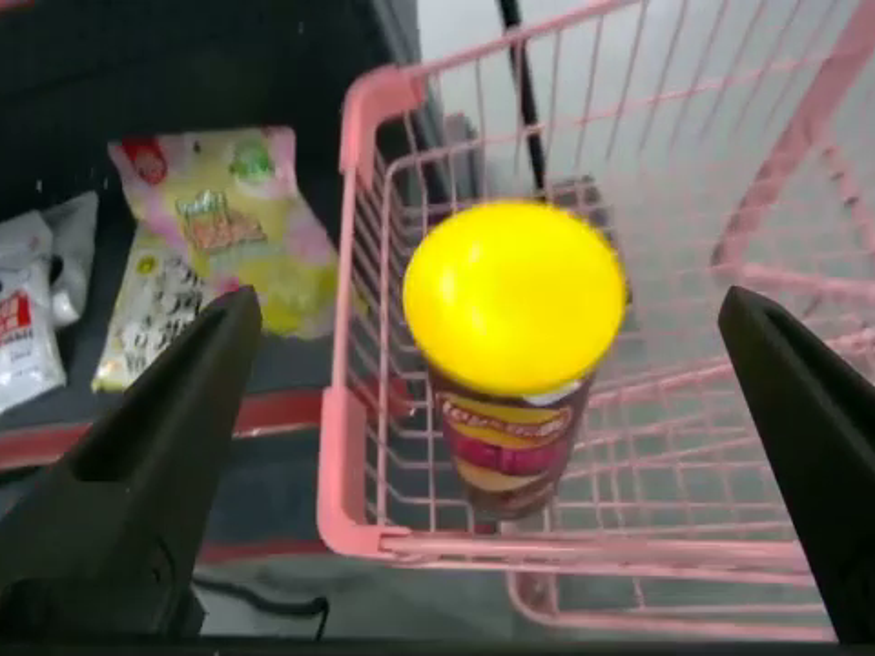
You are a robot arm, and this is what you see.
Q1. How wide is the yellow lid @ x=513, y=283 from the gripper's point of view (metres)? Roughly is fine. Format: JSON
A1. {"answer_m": 0.07}

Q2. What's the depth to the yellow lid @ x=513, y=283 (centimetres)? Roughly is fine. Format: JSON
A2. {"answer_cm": 17}

